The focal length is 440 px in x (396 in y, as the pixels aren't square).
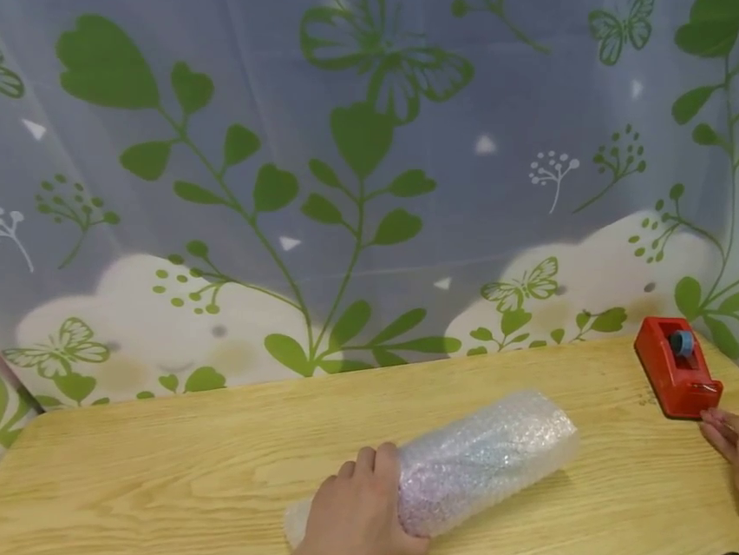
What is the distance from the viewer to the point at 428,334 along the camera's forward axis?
629 mm

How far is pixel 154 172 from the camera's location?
1.582ft

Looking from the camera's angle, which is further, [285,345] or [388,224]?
[285,345]

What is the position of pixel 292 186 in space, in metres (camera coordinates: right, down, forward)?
(-0.083, -0.111, 0.492)

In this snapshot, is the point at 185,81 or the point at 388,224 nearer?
the point at 185,81

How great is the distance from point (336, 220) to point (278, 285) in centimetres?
12.7

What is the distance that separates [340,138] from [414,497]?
395 mm

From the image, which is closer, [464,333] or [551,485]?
[551,485]

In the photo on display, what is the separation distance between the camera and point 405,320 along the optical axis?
2.008 feet

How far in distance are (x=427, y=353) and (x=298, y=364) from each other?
0.191 m

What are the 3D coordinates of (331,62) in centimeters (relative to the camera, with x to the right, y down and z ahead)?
(-3.4, -22.5, 41.5)

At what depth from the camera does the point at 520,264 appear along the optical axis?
570 mm

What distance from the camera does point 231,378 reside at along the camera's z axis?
2.164 ft

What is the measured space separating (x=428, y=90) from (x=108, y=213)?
1.233ft

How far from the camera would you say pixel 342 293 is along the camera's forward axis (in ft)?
1.903

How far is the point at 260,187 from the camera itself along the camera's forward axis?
1.615ft

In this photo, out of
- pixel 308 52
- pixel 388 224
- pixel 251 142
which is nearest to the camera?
pixel 308 52

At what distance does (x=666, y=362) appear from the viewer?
539 mm

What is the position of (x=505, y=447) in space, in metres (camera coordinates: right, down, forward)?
(0.135, 0.188, 0.423)

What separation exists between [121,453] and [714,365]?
0.816m

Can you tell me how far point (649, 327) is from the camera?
58.5 cm

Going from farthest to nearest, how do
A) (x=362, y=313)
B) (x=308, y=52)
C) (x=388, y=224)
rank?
1. (x=362, y=313)
2. (x=388, y=224)
3. (x=308, y=52)

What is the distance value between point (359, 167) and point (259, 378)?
380mm
